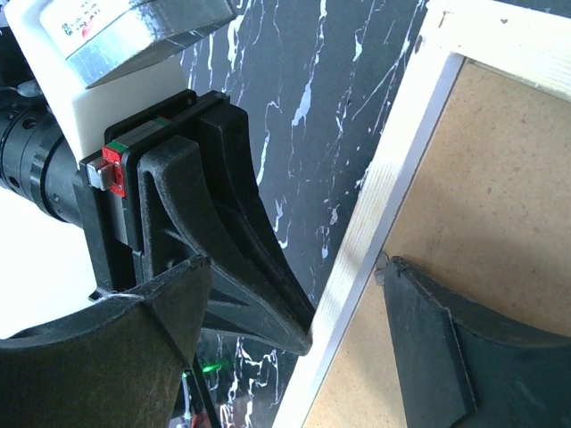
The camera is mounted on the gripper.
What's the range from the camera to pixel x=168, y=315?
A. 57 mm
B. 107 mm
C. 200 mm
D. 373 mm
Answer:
B. 107 mm
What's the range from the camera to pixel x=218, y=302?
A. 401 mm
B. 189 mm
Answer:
B. 189 mm
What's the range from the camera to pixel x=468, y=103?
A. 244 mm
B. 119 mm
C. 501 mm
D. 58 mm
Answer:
B. 119 mm
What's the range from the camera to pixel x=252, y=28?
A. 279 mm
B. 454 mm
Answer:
A. 279 mm
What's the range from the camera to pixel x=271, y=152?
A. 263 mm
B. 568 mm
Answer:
A. 263 mm
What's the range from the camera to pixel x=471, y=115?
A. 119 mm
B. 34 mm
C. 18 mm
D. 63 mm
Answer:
A. 119 mm
